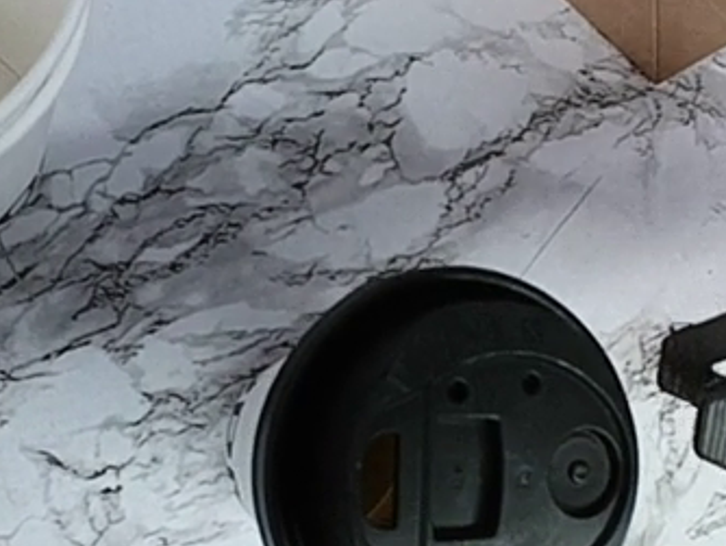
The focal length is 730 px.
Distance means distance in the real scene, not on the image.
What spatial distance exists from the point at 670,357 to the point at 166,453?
15.8cm

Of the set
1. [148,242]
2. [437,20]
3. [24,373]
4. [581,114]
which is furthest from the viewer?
[581,114]

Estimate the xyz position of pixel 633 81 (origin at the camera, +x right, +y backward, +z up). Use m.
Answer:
(0.135, -0.342, 0.095)

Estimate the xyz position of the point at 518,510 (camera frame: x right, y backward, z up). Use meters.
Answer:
(0.031, -0.140, -0.048)

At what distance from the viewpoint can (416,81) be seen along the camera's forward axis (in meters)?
0.29

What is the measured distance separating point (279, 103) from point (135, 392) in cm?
11.6

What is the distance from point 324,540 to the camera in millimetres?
134

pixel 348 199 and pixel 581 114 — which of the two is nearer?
pixel 348 199

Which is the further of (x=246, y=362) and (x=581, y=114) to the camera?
(x=581, y=114)

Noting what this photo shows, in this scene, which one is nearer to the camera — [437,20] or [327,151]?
[327,151]

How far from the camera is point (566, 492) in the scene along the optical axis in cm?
14.7

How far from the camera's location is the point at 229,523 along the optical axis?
235 millimetres

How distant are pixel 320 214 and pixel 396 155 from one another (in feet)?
0.13

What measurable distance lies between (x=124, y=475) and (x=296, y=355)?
0.381ft

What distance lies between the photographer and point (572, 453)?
14.9 cm

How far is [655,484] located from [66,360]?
0.25 m

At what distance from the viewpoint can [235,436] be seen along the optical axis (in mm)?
241

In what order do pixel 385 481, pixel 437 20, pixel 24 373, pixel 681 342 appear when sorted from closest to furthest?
pixel 385 481 < pixel 681 342 < pixel 24 373 < pixel 437 20

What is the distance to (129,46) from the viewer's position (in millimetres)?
249

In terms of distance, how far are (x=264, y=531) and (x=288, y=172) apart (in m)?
0.15

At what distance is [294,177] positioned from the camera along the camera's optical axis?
265 millimetres

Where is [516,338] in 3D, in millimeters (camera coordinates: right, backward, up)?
(31, -145, -13)

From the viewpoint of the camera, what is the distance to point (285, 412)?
0.14 metres
